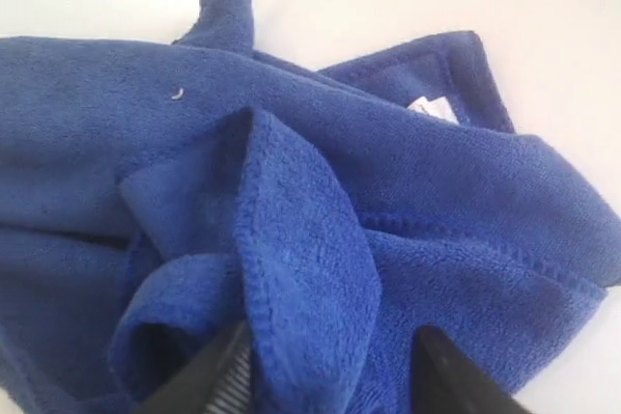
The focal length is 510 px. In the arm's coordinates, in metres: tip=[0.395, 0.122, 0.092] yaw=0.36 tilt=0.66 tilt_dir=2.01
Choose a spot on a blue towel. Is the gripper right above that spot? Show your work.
Blue towel: pixel (199, 184)
Spot straight below the gripper: (335, 370)
Gap right in the image ≈ -0.050 m
Gap up in the image ≈ 0.065 m
Image right, in the arm's axes = (cos(yaw), sin(yaw)) = (cos(0.36), sin(0.36)) = (0.936, 0.352)
Image up, in the arm's axes = (-sin(yaw), cos(yaw)) = (-0.352, 0.936)
Move = gap right · image right + gap up · image up = -0.050 · (0.936, 0.352) + 0.065 · (-0.352, 0.936) = (-0.070, 0.043) m
New position = tip + move = (0.395, 0.122) + (-0.070, 0.043) = (0.325, 0.165) m
Length of the move = √((-0.070)² + 0.043²) = 0.082 m
Lined up (within 0.02 m)? 0.082 ≥ 0.02, so no
